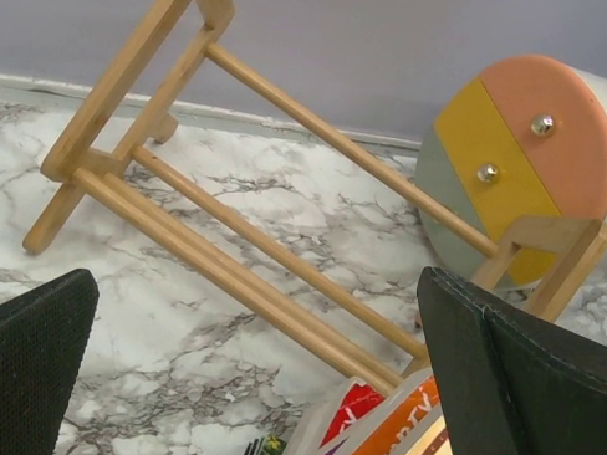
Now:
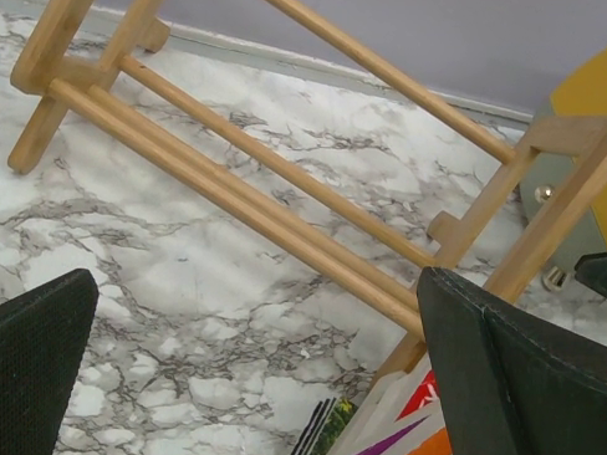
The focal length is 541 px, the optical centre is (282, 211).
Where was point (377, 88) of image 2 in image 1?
[276, 131]
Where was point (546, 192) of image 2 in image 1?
[440, 212]
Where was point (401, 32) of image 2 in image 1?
[291, 77]
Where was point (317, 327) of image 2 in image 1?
[240, 369]
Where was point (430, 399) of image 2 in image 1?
[351, 422]
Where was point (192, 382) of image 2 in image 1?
[115, 443]
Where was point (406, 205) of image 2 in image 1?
[314, 239]
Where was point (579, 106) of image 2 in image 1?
[458, 131]
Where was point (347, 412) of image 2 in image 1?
[276, 449]
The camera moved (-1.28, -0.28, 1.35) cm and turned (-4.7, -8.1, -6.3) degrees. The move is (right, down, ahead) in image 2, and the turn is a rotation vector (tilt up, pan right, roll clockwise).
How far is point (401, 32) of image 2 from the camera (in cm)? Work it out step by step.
In image 1: (291, 77)
Lens distortion: small
Without the rotation = (291, 77) rotated by (4.7, 8.1, 6.3) degrees = (387, 33)
Parallax in x = 387 - 401 = -14 px
Pixels from centre = 387 - 282 = 105 px
Depth = (focal length × move right - pixels from centre × move ahead) / parallax = (541 × (-1.28) - 105 × 1.35) / (-14) = (-692.48 - 141.75) / (-14) = -834.23 / (-14) = 59.6 cm
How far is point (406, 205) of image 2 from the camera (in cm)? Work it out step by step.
In image 1: (314, 239)
Lens distortion: small
Without the rotation = (314, 239) rotated by (4.7, 8.1, 6.3) degrees = (391, 202)
Parallax in x = 391 - 406 = -15 px
Pixels from centre = 391 - 282 = 109 px
Depth = (focal length × move right - pixels from centre × move ahead) / parallax = (541 × (-1.28) - 109 × 1.35) / (-15) = (-692.48 - 147.15) / (-15) = -839.63 / (-15) = 56.0 cm
